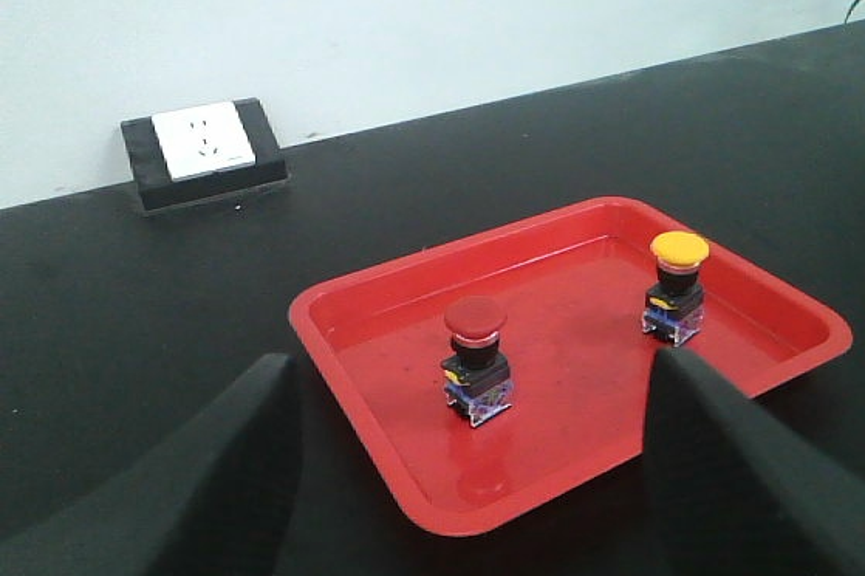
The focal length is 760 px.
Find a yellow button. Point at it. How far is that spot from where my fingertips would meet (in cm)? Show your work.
Where the fingertips would meet: at (483, 401), depth ≈ 12.0 cm
Yellow button: at (678, 248), depth ≈ 52.5 cm
Ahead = object depth - fingertip depth = 52.5 - 12.0 = 40.5 cm
Right of the fingertips ≈ 13.5 cm
Down from the fingertips ≈ -0.4 cm
Distance = √(ahead² + right² + down²) = √(40.5² + 13.5² + (-0.4)²) = 42.7 cm
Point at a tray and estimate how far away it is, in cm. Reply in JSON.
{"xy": [568, 271], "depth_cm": 64.4}
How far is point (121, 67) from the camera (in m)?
0.792
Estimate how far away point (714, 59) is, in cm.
117.0
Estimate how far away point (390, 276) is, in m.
0.595
